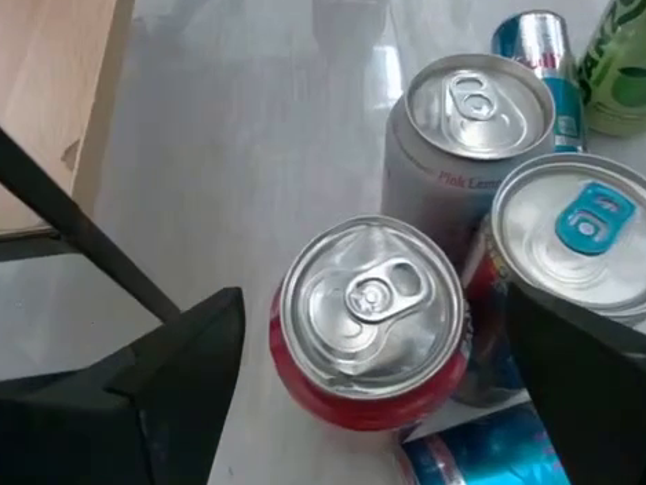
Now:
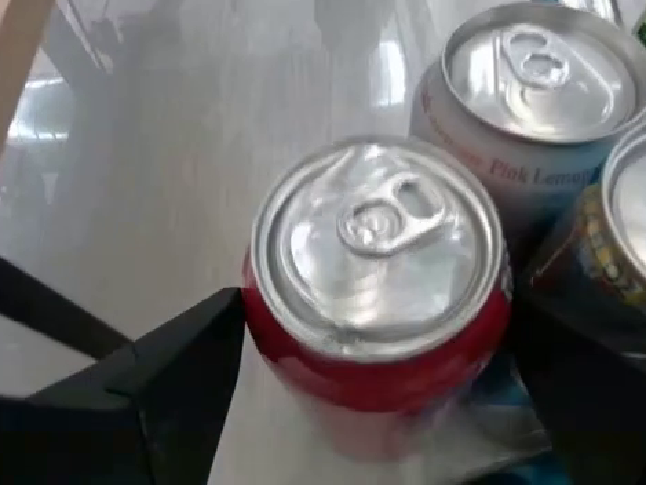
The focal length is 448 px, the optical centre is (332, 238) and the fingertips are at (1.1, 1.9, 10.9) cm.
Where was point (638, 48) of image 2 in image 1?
[545, 90]
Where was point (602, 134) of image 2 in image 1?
[517, 152]
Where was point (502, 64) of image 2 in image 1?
[449, 101]
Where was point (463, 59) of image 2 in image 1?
[421, 97]
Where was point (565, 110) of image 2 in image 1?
[492, 135]
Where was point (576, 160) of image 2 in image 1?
[499, 171]
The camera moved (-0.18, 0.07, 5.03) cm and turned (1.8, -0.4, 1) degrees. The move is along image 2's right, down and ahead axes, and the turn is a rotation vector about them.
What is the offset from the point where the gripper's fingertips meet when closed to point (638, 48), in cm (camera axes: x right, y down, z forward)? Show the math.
Same point in image 1: (545, 90)
Lens distortion: small
Without the rotation = (545, 90) rotated by (-1.8, 0.4, -1) degrees = (544, 101)
Disparity in x = 544 - 638 = -94 px
Pixels from centre = 544 - 332 = 212 px
Depth = (focal length * move right - pixels from centre * move ahead) / disparity = (448 * (-0.18) - 212 * 5.03) / (-94) = (-80.64 - 1066.36) / (-94) = -1147 / (-94) = 12.2 cm
Right of the camera = (x - centre x) * depth / focal length = (638 - 332) * 12.2 / 448 = 8.3 cm
Down from the camera = (y - centre y) * depth / focal length = (48 - 238) * 12.2 / 448 = -5.2 cm
From the fingertips = (right, down, depth) - fingertips = (8.3, -5.2, 12.2) - (1.1, 1.9, 10.9) = (7.2, -7.1, 1.3) cm
Between the fingers? no
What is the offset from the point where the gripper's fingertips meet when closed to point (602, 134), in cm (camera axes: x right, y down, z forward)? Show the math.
Same point in image 1: (517, 152)
Lens distortion: small
Without the rotation = (517, 152) rotated by (-1.8, 0.4, -1) degrees = (518, 163)
Disparity in x = 518 - 602 = -84 px
Pixels from centre = 518 - 332 = 186 px
Depth = (focal length * move right - pixels from centre * move ahead) / disparity = (448 * (-0.18) - 186 * 5.03) / (-84) = (-80.64 - 935.58) / (-84) = -1016.22 / (-84) = 12.1 cm
Right of the camera = (x - centre x) * depth / focal length = (602 - 332) * 12.1 / 448 = 7.3 cm
Down from the camera = (y - centre y) * depth / focal length = (134 - 238) * 12.1 / 448 = -2.8 cm
From the fingertips = (right, down, depth) - fingertips = (7.3, -2.8, 12.1) - (1.1, 1.9, 10.9) = (6.2, -4.7, 1.2) cm
Between the fingers? no
